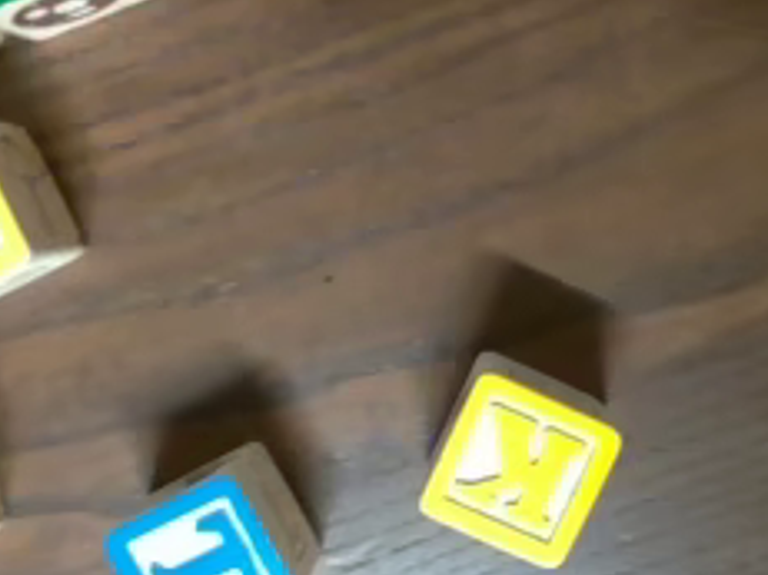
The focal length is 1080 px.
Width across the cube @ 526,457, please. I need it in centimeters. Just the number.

3.2

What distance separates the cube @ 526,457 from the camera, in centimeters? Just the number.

20.4

